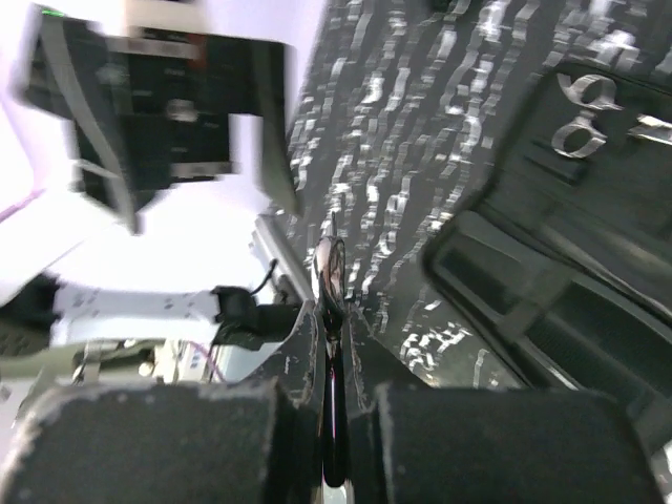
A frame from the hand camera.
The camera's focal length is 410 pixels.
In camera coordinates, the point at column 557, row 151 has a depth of 30.7cm.
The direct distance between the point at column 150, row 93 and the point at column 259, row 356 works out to 64.1cm.
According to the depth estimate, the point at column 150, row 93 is 26.2cm from the camera.
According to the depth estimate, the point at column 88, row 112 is 22.1cm from the camera.
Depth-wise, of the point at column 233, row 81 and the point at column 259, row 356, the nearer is the point at column 233, row 81.
